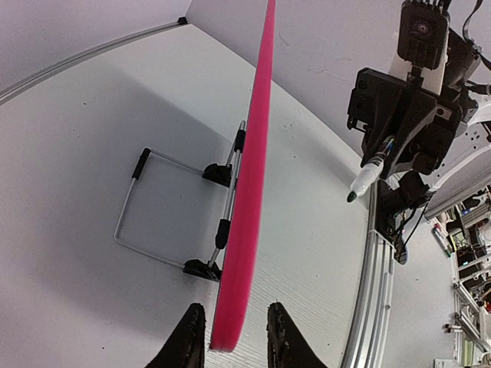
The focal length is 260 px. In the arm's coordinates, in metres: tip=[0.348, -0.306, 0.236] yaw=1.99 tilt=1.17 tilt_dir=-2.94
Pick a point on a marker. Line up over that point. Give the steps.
Marker: pixel (370, 172)
Going straight down, the gripper lands at: (148, 334)
Gap right in the picture ≈ 0.067 m
Gap up in the picture ≈ 0.071 m
Picture right, in the arm's axes = (cos(yaw), sin(yaw)) = (cos(1.99), sin(1.99)) = (-0.407, 0.913)
Picture up, in the arm's axes = (-sin(yaw), cos(yaw)) = (-0.913, -0.407)
Move = gap right * picture right + gap up * picture up = 0.067 * (-0.407, 0.913) + 0.071 * (-0.913, -0.407) = (-0.092, 0.032) m
New position = tip + move = (0.348, -0.306) + (-0.092, 0.032) = (0.256, -0.274) m
Length of the move = sqrt((-0.092)^2 + 0.032^2) = 0.097 m
Already lined up (within 0.02 m)? 0.097 >= 0.02, so no
